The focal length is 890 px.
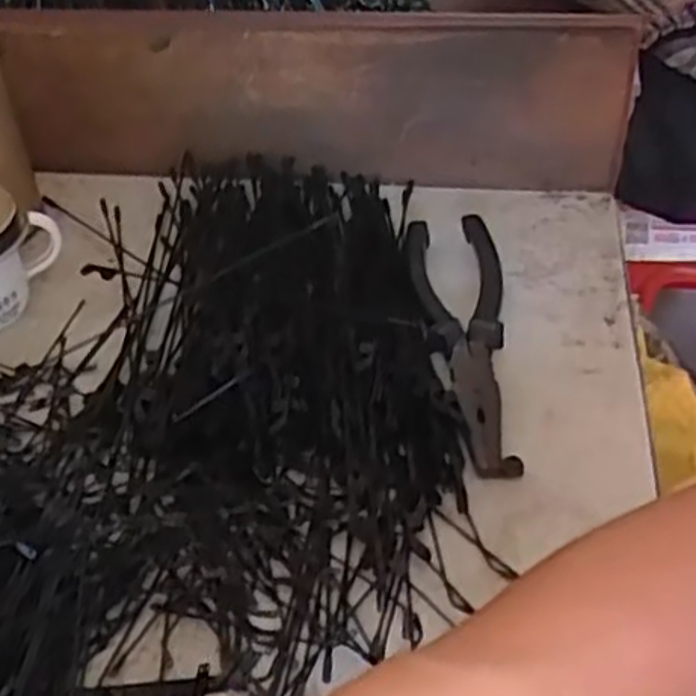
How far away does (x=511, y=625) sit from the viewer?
278mm

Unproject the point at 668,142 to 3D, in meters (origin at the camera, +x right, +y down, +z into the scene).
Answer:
(0.323, -0.207, 0.880)

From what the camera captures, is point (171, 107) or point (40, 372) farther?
point (171, 107)

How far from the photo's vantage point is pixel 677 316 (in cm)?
151.2

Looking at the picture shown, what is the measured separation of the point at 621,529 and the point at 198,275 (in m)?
0.28

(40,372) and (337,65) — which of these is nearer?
(40,372)

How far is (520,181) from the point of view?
58.1 cm

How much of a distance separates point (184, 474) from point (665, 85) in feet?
2.26

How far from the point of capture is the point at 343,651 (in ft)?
1.17

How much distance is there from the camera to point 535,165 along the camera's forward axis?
1.874 ft

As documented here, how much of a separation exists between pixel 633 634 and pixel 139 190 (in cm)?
43.5

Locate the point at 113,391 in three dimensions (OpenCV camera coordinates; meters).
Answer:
(-0.117, 0.021, 0.452)

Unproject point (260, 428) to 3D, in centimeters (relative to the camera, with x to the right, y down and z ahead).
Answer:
(-4.1, 3.6, 42.5)

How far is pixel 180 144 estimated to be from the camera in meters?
0.59

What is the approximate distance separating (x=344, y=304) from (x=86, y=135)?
0.24m

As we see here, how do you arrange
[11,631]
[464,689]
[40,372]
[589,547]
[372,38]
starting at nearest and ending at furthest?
[464,689] → [589,547] → [11,631] → [40,372] → [372,38]

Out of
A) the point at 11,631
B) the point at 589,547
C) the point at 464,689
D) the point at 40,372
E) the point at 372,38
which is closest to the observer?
the point at 464,689

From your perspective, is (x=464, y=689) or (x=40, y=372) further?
(x=40, y=372)

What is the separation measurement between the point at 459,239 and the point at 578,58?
132 millimetres

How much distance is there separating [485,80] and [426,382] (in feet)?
0.69

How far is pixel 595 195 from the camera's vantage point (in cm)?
57.0

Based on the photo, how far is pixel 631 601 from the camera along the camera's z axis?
0.28 m

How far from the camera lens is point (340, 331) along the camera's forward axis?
0.48 meters
